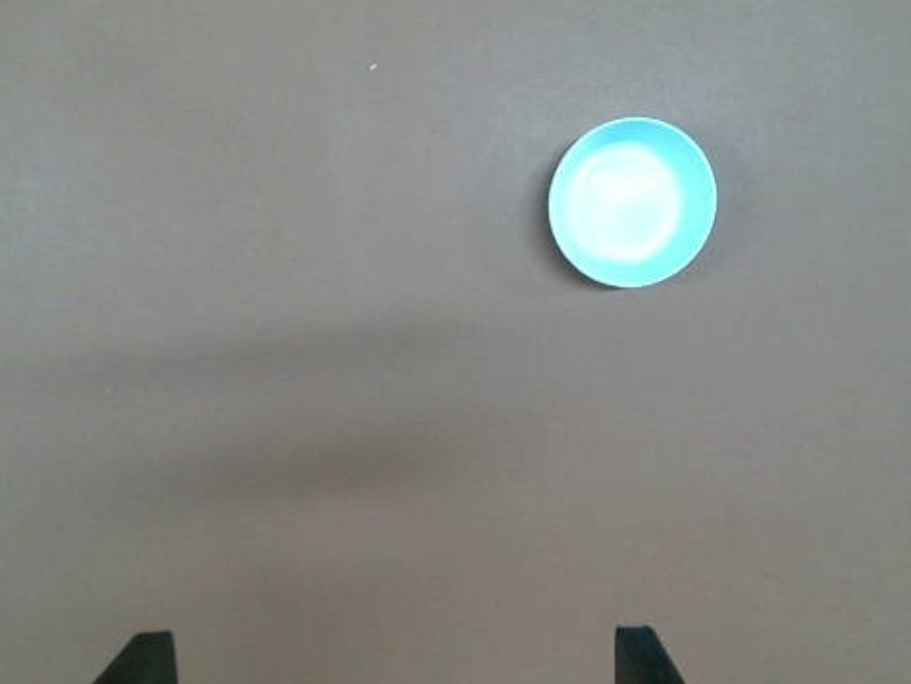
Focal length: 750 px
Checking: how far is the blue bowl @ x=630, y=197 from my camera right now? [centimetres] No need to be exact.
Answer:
57 cm
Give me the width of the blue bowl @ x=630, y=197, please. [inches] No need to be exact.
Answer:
5 in
